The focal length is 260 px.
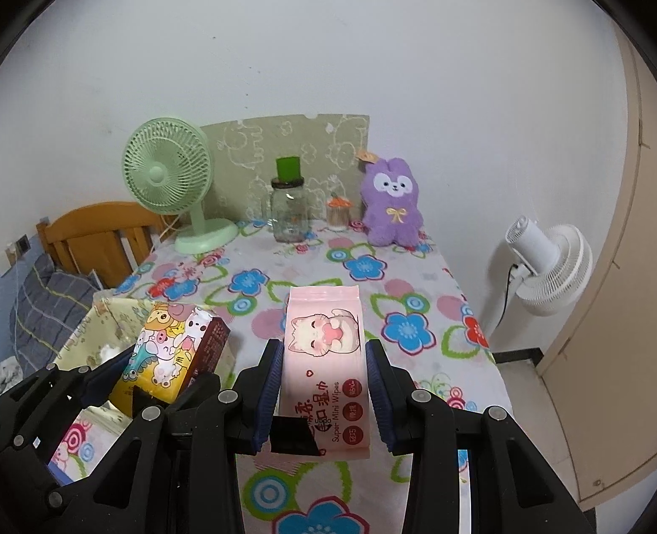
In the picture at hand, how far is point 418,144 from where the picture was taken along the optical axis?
0.579 meters

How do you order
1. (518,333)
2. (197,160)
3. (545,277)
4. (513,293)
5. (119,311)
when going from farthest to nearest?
(518,333)
(513,293)
(545,277)
(197,160)
(119,311)

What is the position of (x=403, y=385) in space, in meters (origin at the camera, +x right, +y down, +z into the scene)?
(0.027, 0.042, 0.083)

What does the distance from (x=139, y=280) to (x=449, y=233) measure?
2.677 feet

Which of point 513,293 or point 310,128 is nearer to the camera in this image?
point 310,128

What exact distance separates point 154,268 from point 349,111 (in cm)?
58.6

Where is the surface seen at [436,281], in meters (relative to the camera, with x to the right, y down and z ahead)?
(0.201, 0.026, 0.455)

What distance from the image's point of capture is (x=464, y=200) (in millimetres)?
646

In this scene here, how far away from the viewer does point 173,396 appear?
0.093 m

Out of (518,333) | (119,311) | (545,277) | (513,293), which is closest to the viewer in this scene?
(119,311)

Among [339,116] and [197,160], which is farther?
[339,116]

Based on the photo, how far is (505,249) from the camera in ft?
2.347

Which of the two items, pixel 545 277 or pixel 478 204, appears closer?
pixel 545 277

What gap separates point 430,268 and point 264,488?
1.523 feet

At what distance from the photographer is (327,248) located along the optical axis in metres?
0.559

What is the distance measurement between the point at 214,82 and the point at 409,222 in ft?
1.961

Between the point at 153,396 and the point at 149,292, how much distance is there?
1.426 feet

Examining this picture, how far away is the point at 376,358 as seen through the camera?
100mm

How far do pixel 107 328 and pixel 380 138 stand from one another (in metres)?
0.673

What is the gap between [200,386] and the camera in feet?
0.322

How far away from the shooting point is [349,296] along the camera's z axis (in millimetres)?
140

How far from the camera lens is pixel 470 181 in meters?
0.615

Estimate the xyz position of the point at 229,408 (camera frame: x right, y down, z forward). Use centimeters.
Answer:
(-3.1, 4.3, 6.8)
